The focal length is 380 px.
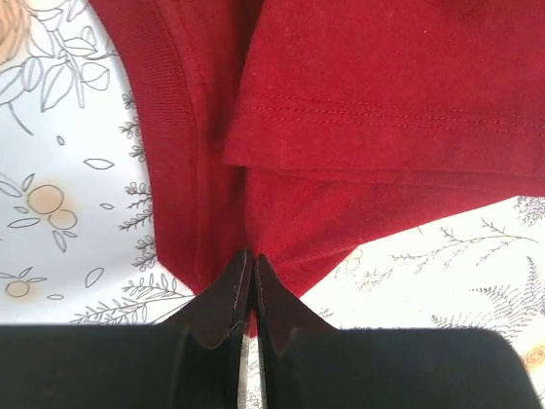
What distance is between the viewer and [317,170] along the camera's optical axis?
0.156 metres

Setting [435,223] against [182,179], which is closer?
[182,179]

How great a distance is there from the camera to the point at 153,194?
0.148m

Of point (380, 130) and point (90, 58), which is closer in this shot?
point (90, 58)

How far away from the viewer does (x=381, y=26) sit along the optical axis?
0.480ft

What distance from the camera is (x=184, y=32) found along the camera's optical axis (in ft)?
0.411

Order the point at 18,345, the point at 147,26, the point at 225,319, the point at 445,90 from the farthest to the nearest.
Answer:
1. the point at 445,90
2. the point at 147,26
3. the point at 225,319
4. the point at 18,345

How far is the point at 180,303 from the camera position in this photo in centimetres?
17.7

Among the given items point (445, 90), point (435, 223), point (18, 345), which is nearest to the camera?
point (18, 345)

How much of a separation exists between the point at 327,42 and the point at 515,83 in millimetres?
100

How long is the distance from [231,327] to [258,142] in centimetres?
8.0

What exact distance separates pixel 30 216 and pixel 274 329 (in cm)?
11.3

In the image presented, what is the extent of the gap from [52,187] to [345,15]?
0.405 ft

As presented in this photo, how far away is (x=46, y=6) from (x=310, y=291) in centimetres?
16.3

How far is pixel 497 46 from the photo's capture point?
0.171 m

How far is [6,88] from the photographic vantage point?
11.9 centimetres

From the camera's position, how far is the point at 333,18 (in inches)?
5.37

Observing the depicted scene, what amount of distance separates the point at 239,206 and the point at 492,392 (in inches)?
5.00

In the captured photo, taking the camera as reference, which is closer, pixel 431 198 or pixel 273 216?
pixel 273 216

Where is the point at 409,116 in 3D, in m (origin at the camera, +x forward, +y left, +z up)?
(0.163, -0.057, 0.037)

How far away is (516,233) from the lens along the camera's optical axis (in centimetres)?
23.4

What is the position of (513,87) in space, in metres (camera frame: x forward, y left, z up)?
(0.179, -0.110, 0.054)

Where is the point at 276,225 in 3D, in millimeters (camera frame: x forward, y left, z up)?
(155, -2, -9)
